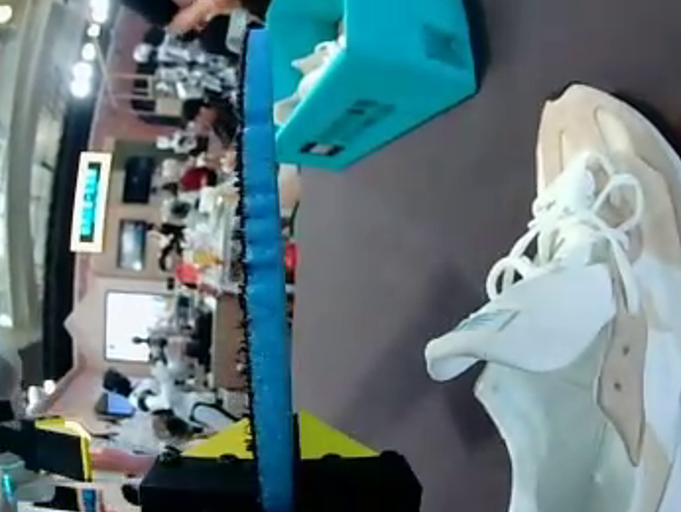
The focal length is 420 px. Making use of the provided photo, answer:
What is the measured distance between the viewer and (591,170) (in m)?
0.179

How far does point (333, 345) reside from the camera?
68.1cm

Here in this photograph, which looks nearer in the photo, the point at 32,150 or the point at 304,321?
the point at 304,321

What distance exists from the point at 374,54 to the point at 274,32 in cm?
43.6

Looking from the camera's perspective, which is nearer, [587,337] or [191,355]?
[587,337]

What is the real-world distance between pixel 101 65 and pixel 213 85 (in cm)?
298.1

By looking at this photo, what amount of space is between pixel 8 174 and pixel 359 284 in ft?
22.602

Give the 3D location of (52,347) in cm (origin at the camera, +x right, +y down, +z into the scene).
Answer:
(-512.5, 166.8, 601.3)

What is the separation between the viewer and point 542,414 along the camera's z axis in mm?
196

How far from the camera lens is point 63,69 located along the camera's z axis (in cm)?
524.7

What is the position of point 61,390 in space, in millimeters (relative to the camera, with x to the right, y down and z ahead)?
(-4574, 2285, 5514)

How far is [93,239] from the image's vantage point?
6.086 metres

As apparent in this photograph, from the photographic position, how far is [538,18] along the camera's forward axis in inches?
11.20

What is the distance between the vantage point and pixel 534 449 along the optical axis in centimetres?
19.2

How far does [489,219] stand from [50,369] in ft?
26.457

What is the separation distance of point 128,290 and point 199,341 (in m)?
4.147

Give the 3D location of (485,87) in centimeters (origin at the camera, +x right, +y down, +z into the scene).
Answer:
(14.3, -15.9, 35.9)

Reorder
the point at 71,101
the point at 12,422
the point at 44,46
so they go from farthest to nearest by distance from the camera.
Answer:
the point at 71,101, the point at 44,46, the point at 12,422

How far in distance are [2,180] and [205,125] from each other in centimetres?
469.7

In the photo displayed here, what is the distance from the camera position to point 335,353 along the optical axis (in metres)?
0.665

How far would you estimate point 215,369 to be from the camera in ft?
8.218

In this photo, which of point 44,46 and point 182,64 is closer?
point 182,64

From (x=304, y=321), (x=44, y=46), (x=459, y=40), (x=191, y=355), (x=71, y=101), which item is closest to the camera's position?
(x=459, y=40)
